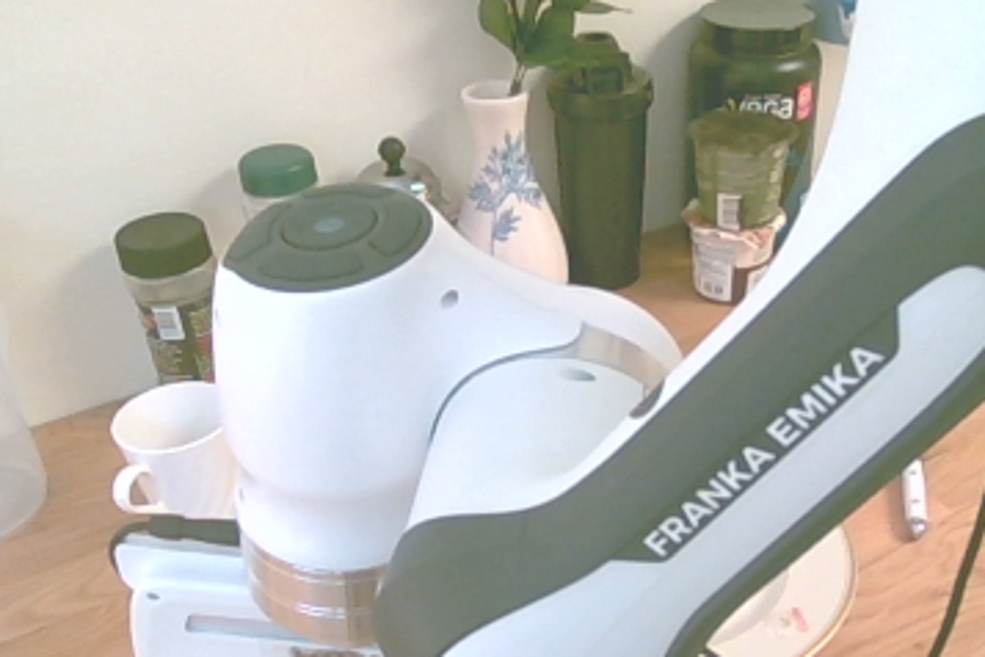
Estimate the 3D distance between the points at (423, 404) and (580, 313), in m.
0.07
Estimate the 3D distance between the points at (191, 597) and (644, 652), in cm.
24.7
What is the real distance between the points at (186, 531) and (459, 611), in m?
0.21
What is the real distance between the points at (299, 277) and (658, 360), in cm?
13.0
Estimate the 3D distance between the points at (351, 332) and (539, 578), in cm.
10.8
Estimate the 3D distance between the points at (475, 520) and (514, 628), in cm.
3.5
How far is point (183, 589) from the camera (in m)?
0.47
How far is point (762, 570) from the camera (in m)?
0.30
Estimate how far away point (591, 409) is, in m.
0.36
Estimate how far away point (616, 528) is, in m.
0.29
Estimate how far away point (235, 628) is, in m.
0.49
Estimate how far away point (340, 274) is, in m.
0.34
